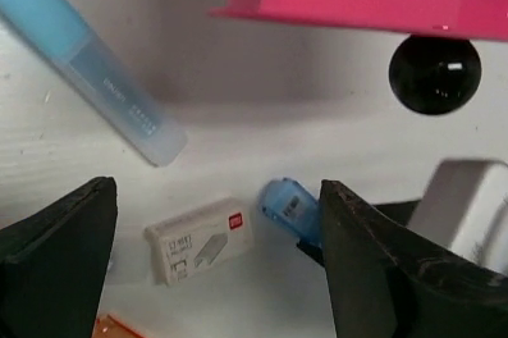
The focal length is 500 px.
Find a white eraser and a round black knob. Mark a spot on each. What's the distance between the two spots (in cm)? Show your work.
White eraser: pixel (196, 241), depth ~ 26.8 cm
Round black knob: pixel (435, 72), depth ~ 16.8 cm
Gap across the image ~ 11.7 cm
Depth gap = 26.8 - 16.8 = 10.0 cm
Distance = sqrt(gap across the image**2 + depth gap**2) = sqrt(11.7**2 + 10.0**2) = 15.4 cm
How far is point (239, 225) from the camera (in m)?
0.282
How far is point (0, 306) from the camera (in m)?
0.079
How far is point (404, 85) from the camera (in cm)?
17.5
